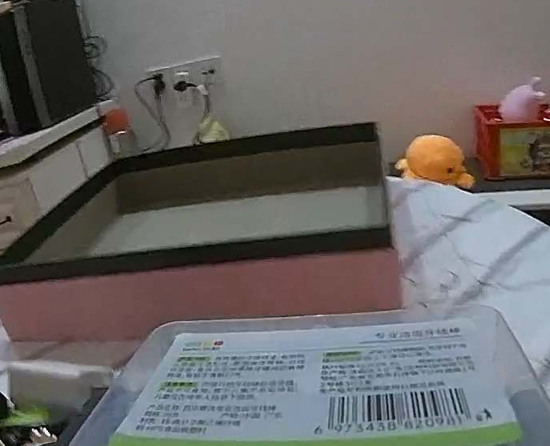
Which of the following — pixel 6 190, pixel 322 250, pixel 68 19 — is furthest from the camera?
pixel 68 19

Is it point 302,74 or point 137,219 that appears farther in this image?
point 302,74

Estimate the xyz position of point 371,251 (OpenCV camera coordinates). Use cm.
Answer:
(4.9, 1.4, 24.9)

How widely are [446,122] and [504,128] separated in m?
0.25

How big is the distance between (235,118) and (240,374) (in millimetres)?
1442

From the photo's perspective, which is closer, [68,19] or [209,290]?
[209,290]

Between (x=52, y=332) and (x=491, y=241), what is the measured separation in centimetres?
30.9

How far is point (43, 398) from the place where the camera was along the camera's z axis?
0.731 feet

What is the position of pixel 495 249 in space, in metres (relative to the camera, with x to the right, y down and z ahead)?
(0.147, 0.016, 0.308)

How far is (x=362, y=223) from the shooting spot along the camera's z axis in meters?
0.38

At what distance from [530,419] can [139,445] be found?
0.227 feet

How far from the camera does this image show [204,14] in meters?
1.37

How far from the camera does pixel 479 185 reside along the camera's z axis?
1175 mm

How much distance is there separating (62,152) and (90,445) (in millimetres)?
1301

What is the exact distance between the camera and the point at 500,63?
4.145 feet

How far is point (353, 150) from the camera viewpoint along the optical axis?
0.46 meters

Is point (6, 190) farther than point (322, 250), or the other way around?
point (6, 190)

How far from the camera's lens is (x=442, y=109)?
1356 millimetres

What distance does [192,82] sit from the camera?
1460 millimetres

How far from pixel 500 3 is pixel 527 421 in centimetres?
142.7

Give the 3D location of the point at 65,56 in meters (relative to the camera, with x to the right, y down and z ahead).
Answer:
(-0.620, -0.495, 1.308)

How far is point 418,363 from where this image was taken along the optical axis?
92mm

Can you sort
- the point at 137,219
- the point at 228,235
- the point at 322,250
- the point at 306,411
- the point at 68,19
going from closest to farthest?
the point at 306,411 < the point at 322,250 < the point at 228,235 < the point at 137,219 < the point at 68,19
